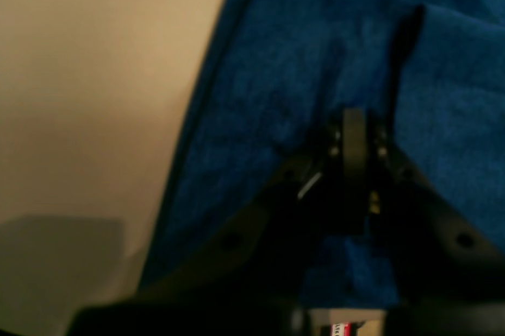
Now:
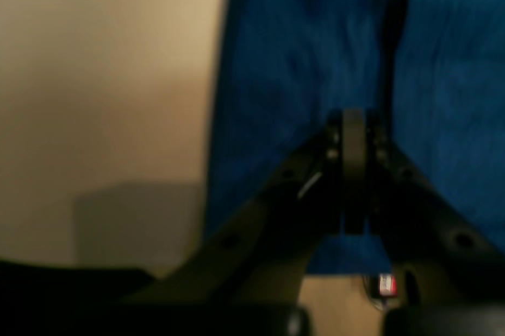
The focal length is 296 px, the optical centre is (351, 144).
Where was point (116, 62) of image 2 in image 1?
[61, 44]
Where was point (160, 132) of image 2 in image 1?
[111, 141]
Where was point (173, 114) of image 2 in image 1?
[132, 120]
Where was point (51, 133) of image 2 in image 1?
out of view
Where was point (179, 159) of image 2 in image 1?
[133, 178]
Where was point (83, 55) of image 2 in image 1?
[14, 30]
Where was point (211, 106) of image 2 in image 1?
[186, 112]
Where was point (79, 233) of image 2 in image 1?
out of view
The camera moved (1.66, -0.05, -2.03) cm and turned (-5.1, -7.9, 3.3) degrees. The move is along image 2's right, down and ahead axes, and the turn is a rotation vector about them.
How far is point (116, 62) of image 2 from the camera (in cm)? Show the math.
In image 1: (61, 44)
Lens distortion: too large to triangulate
Depth by eye ~ 11.1 cm
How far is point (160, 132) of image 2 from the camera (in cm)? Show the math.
In image 1: (111, 141)
Lens distortion: small
Without the rotation = (111, 141) rotated by (5.1, 7.9, -3.3) degrees = (171, 128)
Shift in x = 171 - 160 = 11 px
Pixels from centre = 171 - 351 = -180 px
Depth = (focal length * move right - pixels from centre * move ahead) / shift = (296 * 1.66 - (-180) * (-2.03)) / 11 = (491.36 - 365.4) / 11 = 125.96 / 11 = 11.5 cm
